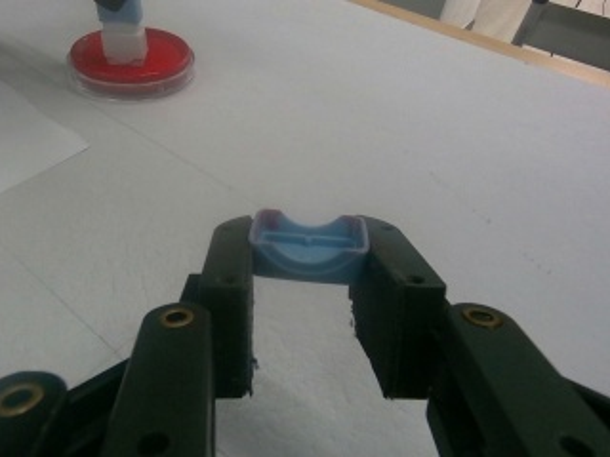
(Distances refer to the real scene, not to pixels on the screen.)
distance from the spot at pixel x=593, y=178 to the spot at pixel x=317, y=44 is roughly 21 cm
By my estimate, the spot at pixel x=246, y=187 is 21 cm from the camera.
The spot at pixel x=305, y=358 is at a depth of 15 cm.
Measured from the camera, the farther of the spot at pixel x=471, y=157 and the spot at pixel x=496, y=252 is the spot at pixel x=471, y=157.
